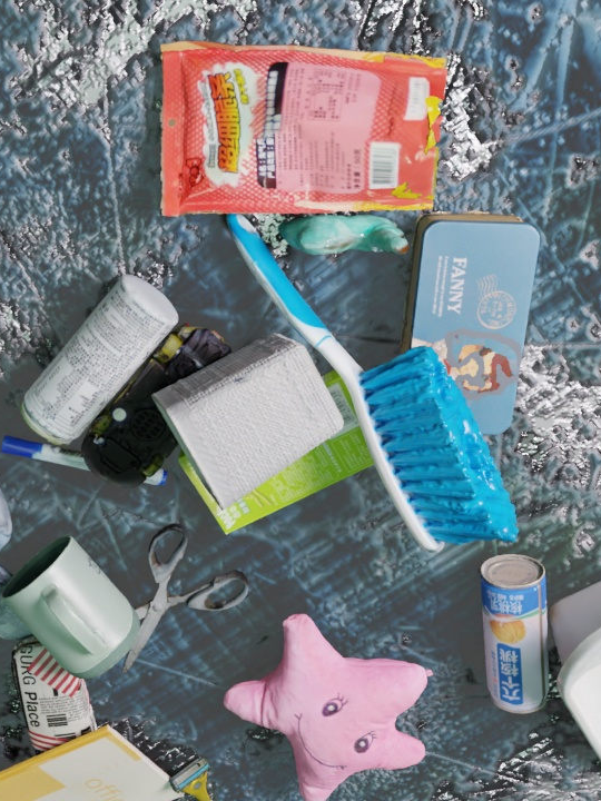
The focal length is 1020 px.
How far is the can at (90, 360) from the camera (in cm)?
83.3
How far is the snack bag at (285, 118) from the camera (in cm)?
75.2
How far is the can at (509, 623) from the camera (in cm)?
89.8
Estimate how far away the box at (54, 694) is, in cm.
97.9
